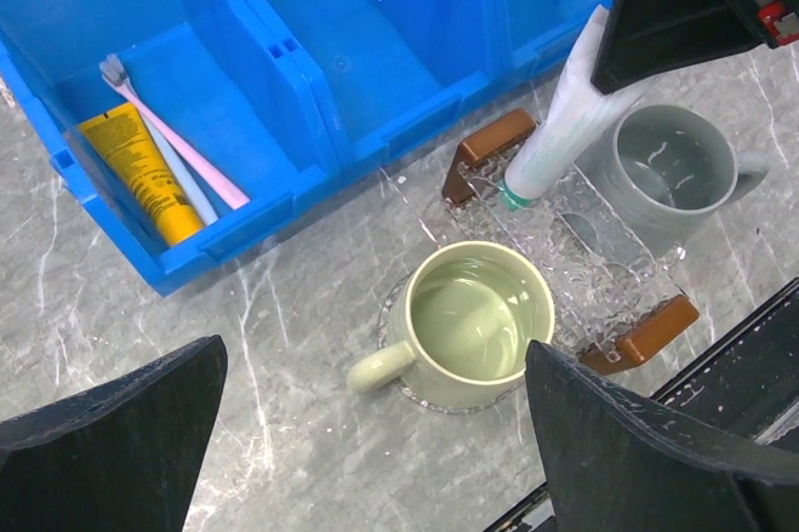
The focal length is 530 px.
Q1. Estimate how far from the lens the grey mug at (662, 165) is. I need it in inches. A rough figure will do. Don't use digits.
A1. seventeen inches

Q2. Right or left: which way to slide the gripper toward the yellow tube at (115, 133)?
A2. left

Q3. If we only count the gripper's forward direction, how far is the pink toothbrush at (115, 76) from the fingertips (inches)? A rough figure will do. Don't use digits.
A3. twelve inches

Q4. Tell me the sideways offset of the grey mug at (662, 165) relative to the end effector. I need it in inches. A rough figure will do. Don't use digits.
A4. right: nine inches

Q5. What left-right shift would put the TCP in line with the pink toothbrush at (115, 76) (inches)? A rough figure will do. Don't use digits.
A5. left: nine inches

